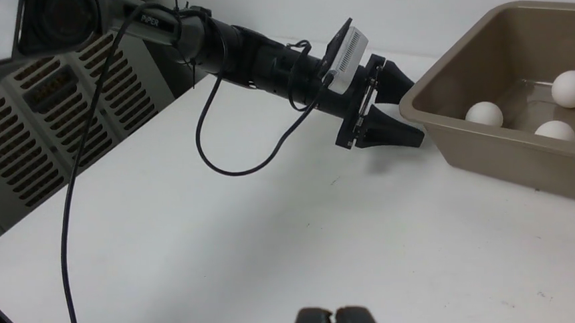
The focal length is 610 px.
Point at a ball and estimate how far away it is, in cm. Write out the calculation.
Position in the image: (571, 85)
Opposite edges: (571, 71), (571, 108)
Apparent size = 108 - 71 = 37 px
Physical size ≈ 3.9 cm
Depth = focal length × physical size / apparent size = 610 × 3.9 / 37 = 64.3 cm
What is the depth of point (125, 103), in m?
1.15
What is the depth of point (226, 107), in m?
0.93
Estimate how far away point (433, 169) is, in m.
0.68
